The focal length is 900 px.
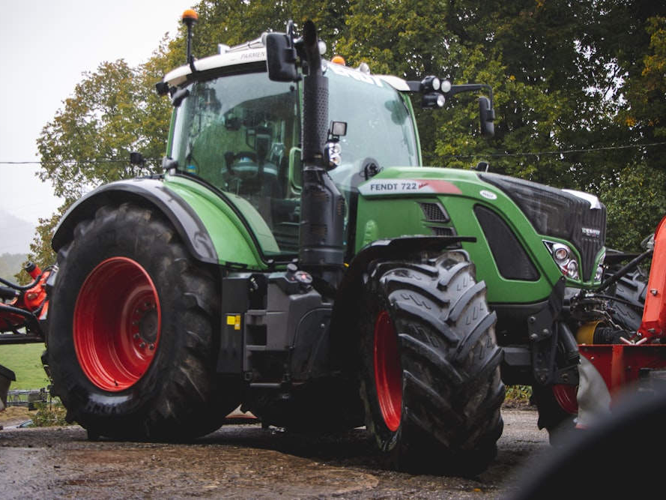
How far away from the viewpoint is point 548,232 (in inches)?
231

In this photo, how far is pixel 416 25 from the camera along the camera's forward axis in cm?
2295

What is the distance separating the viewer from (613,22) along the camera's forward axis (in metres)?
22.5

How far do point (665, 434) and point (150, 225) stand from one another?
5933 mm

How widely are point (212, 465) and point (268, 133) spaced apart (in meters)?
2.67

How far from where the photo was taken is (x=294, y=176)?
6532 mm

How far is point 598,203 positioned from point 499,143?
17.0m

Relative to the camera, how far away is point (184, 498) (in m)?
4.12

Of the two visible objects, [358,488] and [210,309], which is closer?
[358,488]

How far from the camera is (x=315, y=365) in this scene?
5843 millimetres

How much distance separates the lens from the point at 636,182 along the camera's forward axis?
727 inches

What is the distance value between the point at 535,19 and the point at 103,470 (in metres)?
20.8

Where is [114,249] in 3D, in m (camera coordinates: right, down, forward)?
(-1.70, -0.01, 6.99)

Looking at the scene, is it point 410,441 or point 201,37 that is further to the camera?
point 201,37

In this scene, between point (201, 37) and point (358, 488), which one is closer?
point (358, 488)

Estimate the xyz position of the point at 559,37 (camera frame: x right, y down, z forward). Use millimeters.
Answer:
(5755, -5376, 22826)

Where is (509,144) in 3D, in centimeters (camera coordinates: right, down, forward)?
(436, -260, 2218)

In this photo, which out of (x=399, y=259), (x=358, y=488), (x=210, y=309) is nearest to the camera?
(x=358, y=488)

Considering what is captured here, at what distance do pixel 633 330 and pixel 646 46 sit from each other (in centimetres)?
1715

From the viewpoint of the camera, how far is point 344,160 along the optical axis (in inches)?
255

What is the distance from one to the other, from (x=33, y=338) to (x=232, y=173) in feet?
11.0

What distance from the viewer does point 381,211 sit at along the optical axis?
6.17m

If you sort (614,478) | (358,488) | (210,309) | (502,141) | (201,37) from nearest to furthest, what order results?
(614,478)
(358,488)
(210,309)
(502,141)
(201,37)
